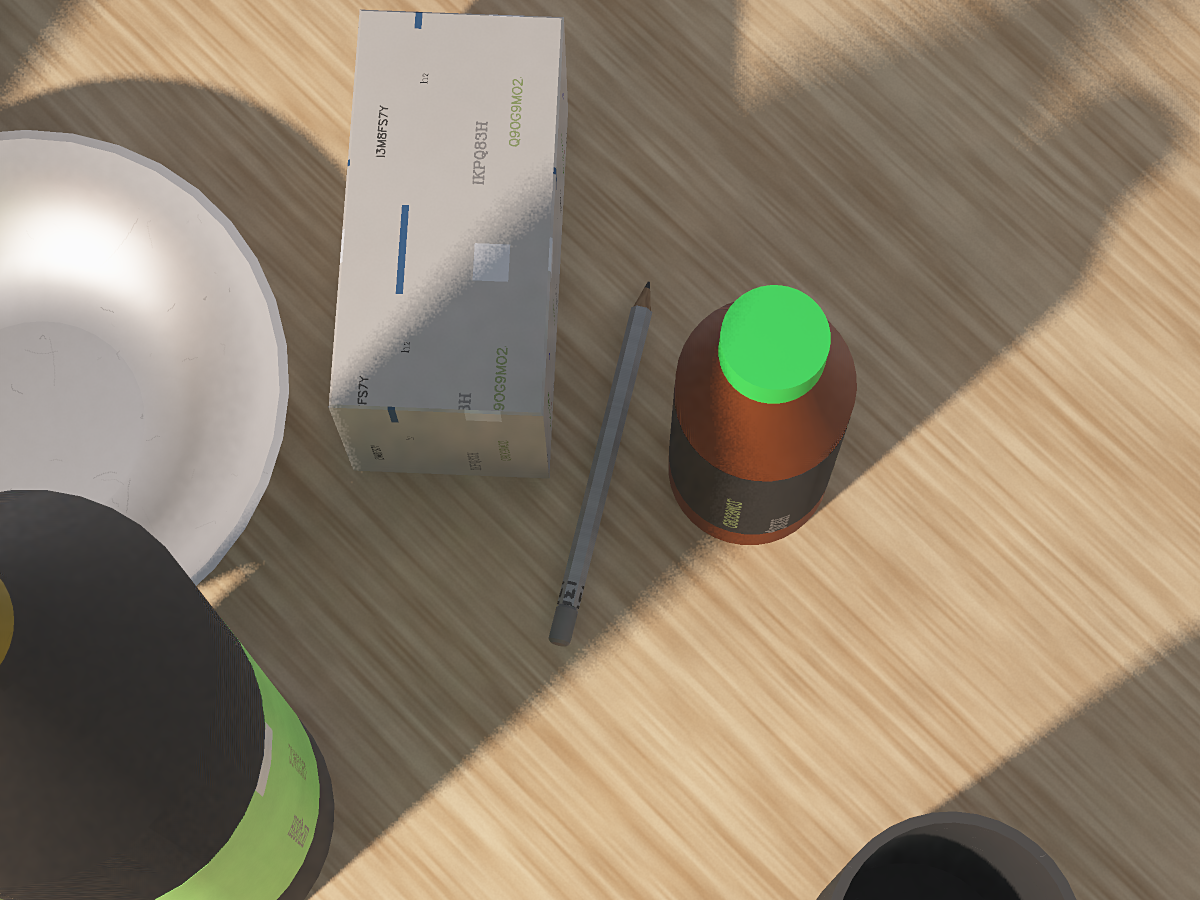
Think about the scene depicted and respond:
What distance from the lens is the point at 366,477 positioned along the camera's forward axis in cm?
77.4

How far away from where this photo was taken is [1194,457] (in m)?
0.774

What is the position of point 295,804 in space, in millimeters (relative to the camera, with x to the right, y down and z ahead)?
(-84, 98, 658)

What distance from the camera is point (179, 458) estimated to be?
0.770 metres

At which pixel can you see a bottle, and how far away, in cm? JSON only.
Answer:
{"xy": [759, 415], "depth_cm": 66.2}

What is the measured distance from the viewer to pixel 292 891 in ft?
2.331

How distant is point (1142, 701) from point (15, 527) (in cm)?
39.4

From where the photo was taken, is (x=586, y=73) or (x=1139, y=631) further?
(x=586, y=73)

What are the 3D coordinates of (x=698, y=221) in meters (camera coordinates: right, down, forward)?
(0.033, -0.077, 0.798)

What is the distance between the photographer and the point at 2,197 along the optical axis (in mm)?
777

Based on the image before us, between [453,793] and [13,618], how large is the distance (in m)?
0.303

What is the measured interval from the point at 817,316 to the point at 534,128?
13.0cm

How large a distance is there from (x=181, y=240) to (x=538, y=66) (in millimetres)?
133

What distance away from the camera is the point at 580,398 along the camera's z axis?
0.781 meters

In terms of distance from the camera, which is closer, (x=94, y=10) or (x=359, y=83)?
(x=359, y=83)

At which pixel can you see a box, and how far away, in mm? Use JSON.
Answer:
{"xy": [451, 244], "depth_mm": 718}

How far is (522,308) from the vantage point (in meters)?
0.713

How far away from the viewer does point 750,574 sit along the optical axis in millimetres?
765
